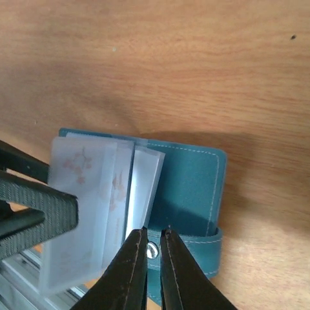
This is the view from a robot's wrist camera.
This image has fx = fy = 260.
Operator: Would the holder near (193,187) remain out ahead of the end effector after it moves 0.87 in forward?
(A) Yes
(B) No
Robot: (A) Yes
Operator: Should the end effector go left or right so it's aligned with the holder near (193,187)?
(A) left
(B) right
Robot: (B) right
